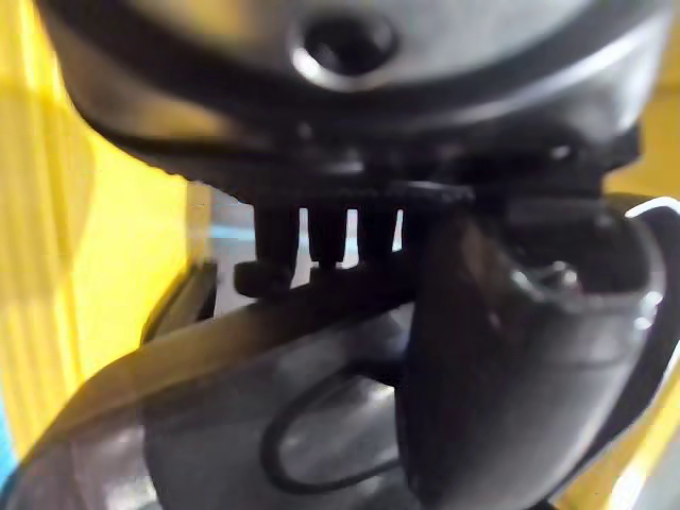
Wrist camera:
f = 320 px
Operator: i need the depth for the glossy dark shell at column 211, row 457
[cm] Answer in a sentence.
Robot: In this image, the depth of the glossy dark shell at column 211, row 457 is roughly 7.8 cm.
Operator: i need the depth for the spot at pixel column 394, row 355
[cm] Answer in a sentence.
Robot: In this image, the depth of the spot at pixel column 394, row 355 is roughly 8.7 cm.
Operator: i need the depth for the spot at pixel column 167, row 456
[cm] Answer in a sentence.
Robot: In this image, the depth of the spot at pixel column 167, row 456 is roughly 7.4 cm.
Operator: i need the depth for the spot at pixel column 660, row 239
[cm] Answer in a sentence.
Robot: In this image, the depth of the spot at pixel column 660, row 239 is roughly 12.1 cm.
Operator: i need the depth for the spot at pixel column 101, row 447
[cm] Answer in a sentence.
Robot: In this image, the depth of the spot at pixel column 101, row 447 is roughly 6.8 cm.
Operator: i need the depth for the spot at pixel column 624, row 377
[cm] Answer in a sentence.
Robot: In this image, the depth of the spot at pixel column 624, row 377 is roughly 4.5 cm.
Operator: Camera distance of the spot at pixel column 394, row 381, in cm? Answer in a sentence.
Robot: The distance from the camera to the spot at pixel column 394, row 381 comes out to 8.8 cm.
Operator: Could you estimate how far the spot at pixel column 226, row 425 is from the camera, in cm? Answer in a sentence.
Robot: The depth of the spot at pixel column 226, row 425 is 7.7 cm.
